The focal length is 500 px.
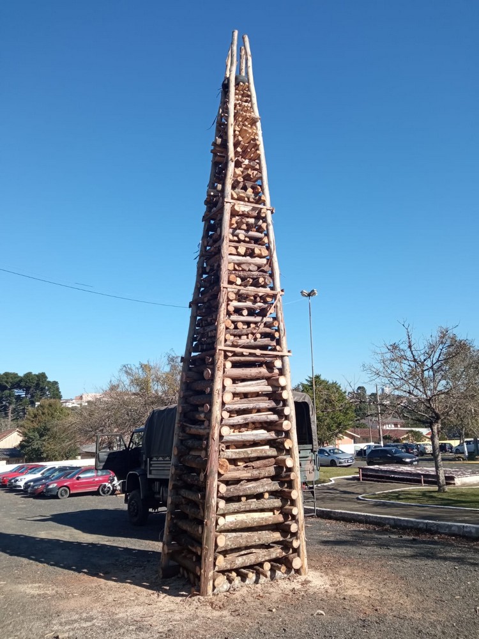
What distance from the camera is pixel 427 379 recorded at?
54.7 feet

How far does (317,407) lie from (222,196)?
2659cm

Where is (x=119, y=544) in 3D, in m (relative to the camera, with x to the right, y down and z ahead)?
(-2.66, 4.96, 10.97)

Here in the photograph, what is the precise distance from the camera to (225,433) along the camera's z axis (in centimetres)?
727

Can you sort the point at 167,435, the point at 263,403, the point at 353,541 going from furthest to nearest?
the point at 167,435 > the point at 353,541 > the point at 263,403

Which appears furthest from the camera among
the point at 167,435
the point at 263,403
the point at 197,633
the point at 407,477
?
the point at 407,477

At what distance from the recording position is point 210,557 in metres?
6.78

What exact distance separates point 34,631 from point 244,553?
2861mm

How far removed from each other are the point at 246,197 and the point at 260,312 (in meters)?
2.09

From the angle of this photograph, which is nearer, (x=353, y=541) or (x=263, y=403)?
(x=263, y=403)

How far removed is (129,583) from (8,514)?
11649 mm

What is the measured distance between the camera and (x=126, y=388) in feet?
127

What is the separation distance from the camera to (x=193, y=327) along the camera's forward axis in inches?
341

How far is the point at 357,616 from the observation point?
6.00 metres

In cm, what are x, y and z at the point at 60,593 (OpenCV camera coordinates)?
(-263, 403, 729)

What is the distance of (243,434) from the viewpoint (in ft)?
24.9

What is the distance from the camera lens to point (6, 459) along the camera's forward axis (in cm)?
4997

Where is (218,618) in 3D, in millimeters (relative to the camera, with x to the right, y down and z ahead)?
(-261, 3646, 6062)

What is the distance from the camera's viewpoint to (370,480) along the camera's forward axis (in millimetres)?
22219

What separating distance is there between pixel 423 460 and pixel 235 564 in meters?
37.6

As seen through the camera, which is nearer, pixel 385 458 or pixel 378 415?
pixel 378 415

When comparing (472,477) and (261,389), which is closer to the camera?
(261,389)

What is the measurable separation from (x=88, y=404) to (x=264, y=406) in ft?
119
